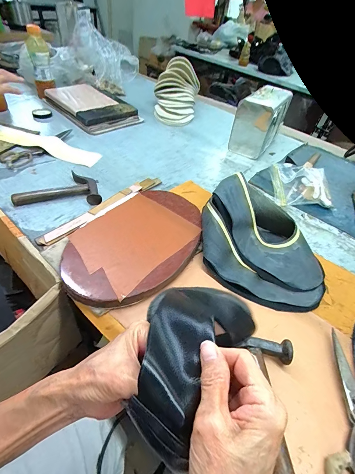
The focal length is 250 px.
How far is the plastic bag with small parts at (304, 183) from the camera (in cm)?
67.8
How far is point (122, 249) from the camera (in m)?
0.455
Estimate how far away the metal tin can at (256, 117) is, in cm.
80.9
